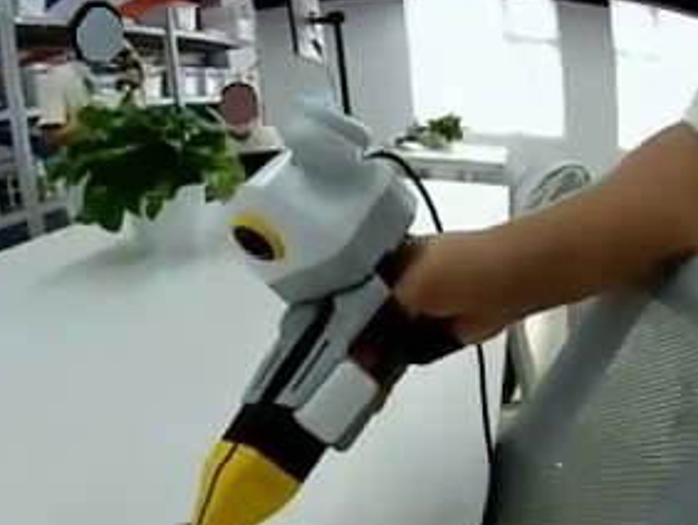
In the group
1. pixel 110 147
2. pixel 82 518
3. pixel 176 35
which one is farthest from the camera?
pixel 176 35

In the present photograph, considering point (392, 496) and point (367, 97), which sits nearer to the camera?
point (392, 496)

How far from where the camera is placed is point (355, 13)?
17.990 ft

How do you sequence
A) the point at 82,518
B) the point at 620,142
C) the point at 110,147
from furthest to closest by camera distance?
the point at 620,142 → the point at 110,147 → the point at 82,518

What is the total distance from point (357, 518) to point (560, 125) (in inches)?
221.12

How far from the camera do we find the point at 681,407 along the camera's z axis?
227mm

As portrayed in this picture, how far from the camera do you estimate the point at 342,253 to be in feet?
0.719

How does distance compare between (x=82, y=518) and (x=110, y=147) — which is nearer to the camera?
(x=82, y=518)

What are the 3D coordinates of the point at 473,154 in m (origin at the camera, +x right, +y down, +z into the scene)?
(1.004, -0.881, 4.048)

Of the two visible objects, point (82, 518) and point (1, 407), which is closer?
point (82, 518)

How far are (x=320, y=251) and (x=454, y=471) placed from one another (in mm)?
209

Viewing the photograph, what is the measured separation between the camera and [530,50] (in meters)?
5.081

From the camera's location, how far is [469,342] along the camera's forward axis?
0.918 ft

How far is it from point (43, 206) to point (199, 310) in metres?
2.236

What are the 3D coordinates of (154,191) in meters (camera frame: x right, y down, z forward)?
(-0.329, -0.133, 0.867)

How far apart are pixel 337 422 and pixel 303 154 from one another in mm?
114

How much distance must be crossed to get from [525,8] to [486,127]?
1.477m

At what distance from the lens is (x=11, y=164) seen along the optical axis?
2560 mm

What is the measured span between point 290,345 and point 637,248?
21.2cm

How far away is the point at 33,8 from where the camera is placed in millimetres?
2321

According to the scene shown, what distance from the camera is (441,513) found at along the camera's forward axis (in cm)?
29.9

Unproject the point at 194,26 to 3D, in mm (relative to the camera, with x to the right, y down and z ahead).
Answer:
(-1086, -1932, 3742)

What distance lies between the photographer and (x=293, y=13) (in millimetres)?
1967
